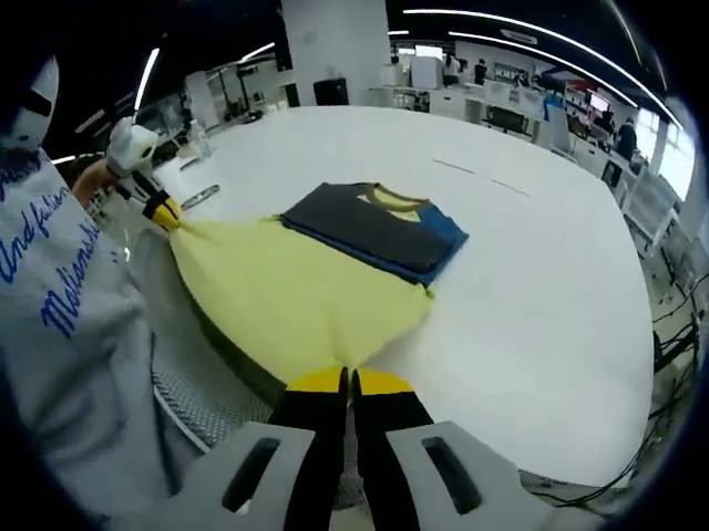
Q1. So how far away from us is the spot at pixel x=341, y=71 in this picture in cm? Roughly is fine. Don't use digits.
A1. two hundred twelve centimetres

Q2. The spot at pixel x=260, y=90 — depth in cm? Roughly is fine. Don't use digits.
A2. four hundred twenty centimetres

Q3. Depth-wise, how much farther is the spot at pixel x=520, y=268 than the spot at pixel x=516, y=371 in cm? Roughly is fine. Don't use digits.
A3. ten centimetres

